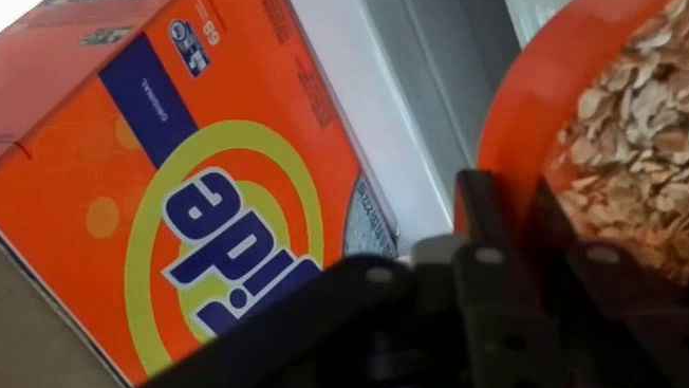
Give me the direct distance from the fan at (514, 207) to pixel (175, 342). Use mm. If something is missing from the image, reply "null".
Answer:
null
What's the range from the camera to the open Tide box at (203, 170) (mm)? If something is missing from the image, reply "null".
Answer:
340 mm
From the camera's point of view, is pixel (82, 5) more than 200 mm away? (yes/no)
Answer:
Yes
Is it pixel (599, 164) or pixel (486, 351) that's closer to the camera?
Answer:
Pixel (486, 351)
